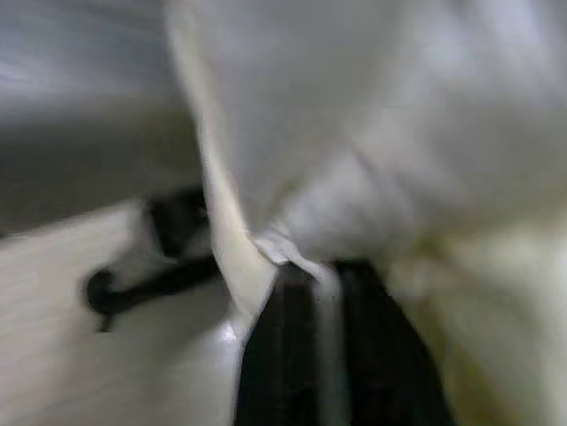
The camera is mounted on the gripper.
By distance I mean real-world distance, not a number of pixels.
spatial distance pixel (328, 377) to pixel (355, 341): 0.009 meters
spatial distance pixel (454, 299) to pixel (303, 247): 0.033 meters
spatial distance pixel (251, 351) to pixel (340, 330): 0.018 meters
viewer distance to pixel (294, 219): 0.086 meters
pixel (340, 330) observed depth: 0.078 meters
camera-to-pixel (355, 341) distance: 0.072 meters
